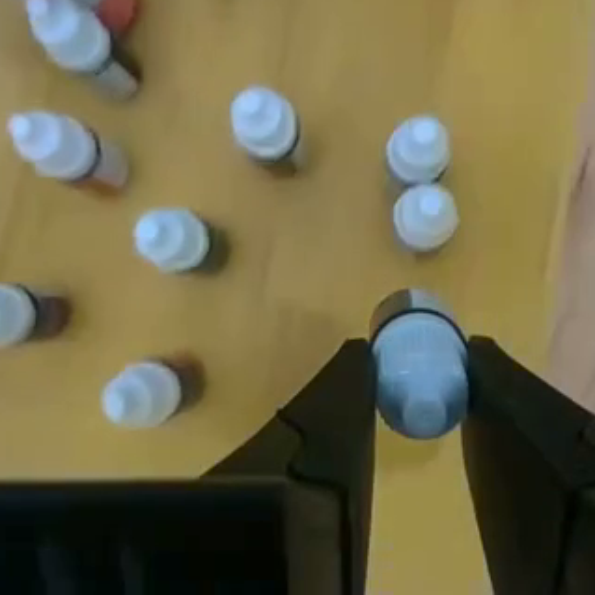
In camera coordinates, the small bottle at (62, 148) has a depth of 168 millimetres.
A grasp on the small bottle at (62, 148) requires a jaw opening of about 17 millimetres.
